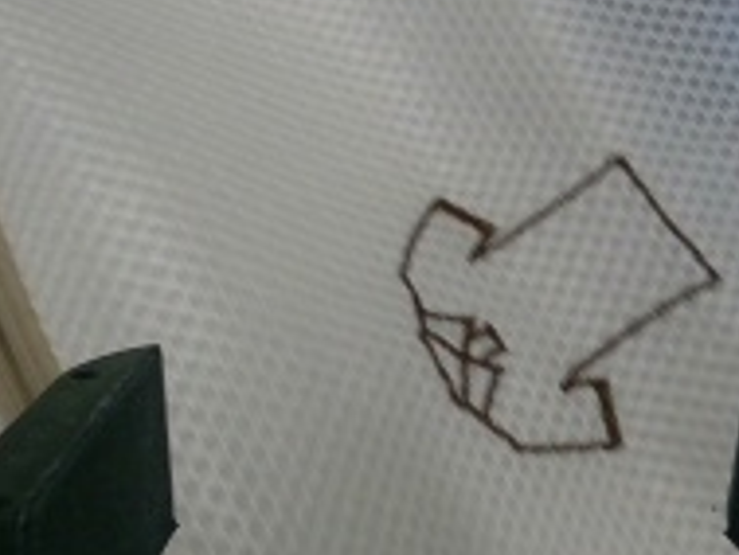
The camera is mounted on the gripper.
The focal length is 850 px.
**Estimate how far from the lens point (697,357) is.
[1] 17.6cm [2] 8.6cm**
1

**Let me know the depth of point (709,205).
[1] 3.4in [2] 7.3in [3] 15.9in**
2

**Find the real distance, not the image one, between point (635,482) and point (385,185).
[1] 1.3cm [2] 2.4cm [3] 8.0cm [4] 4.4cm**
3

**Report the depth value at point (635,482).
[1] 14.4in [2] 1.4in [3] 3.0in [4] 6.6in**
4

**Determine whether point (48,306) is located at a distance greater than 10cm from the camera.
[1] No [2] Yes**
2

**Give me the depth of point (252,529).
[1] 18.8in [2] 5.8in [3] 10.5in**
2

